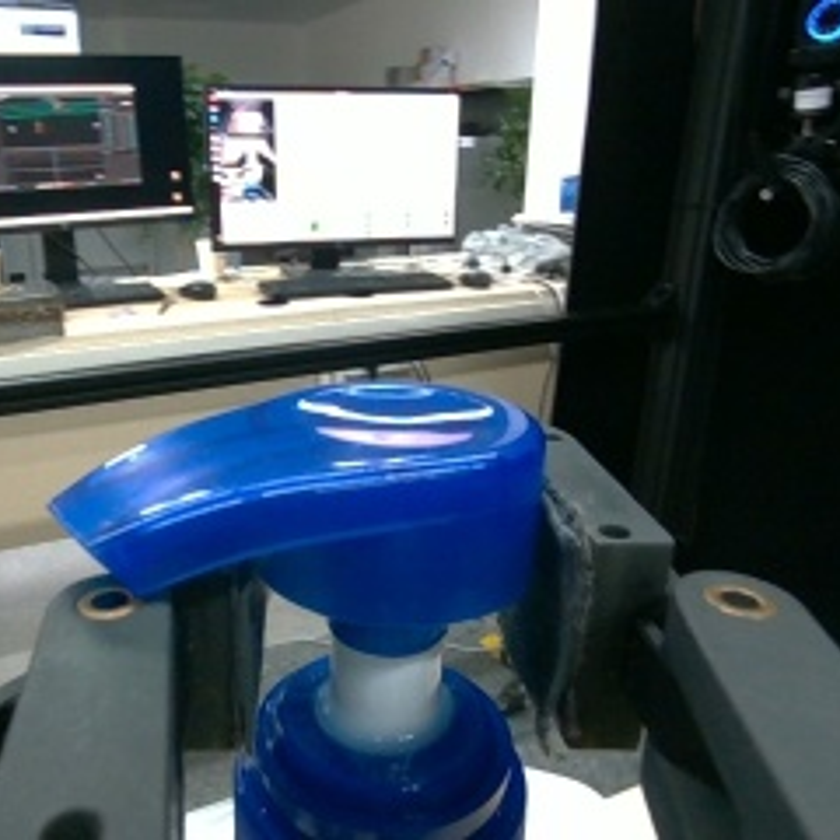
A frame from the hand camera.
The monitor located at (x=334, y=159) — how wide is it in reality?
approx. 39.7 cm
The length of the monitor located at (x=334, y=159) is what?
approx. 59.3 cm
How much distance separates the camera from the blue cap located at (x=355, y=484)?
approx. 7.4 cm
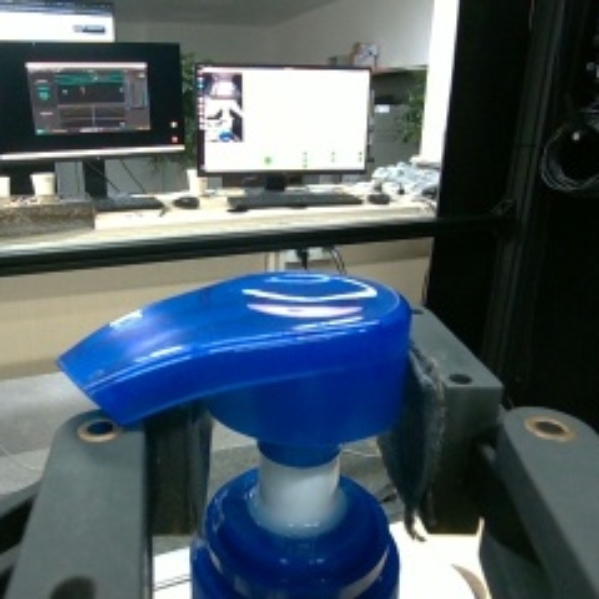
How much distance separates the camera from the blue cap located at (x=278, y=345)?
approx. 7.4 cm
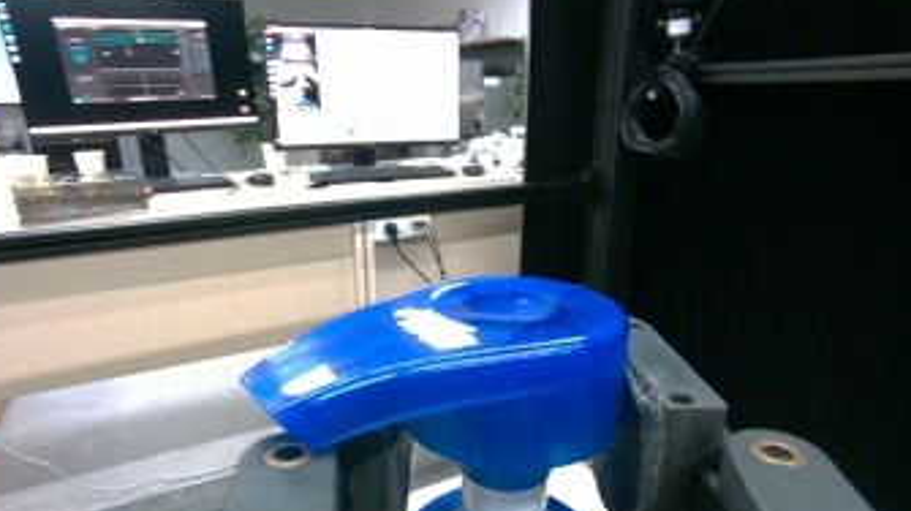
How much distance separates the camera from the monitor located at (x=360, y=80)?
approx. 180.2 cm
